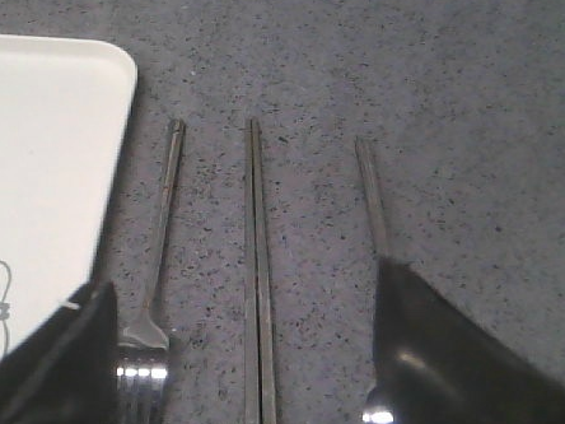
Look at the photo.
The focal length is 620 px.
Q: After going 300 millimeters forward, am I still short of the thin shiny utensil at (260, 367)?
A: no
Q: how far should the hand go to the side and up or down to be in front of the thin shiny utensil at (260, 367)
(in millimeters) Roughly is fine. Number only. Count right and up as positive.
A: [6, -116]
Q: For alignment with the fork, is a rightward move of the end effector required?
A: no
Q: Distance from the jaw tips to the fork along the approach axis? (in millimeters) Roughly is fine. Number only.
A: 138
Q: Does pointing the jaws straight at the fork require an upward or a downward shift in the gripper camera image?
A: down
